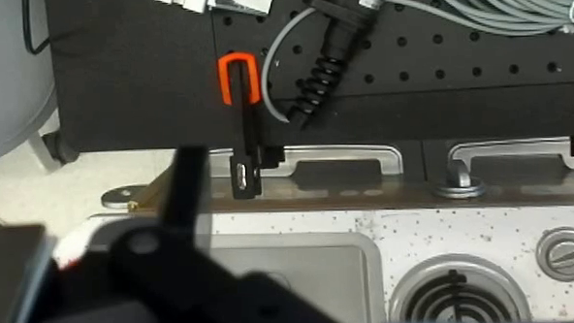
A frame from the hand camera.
Depth-wise, the surface at [78, 250] exceeds the surface at [168, 222] by 64.7 cm.
The depth at the surface at [69, 195] is 142.7 cm.
Looking at the surface at [294, 53] and the surface at [313, 275], the one further back is the surface at [313, 275].
The surface at [426, 203] has a depth from the camera of 71.2 cm.
The surface at [78, 250] and the surface at [168, 222] sit about 68.3 cm from each other.
The estimated depth of the surface at [311, 278] from the camera is 74.7 cm.
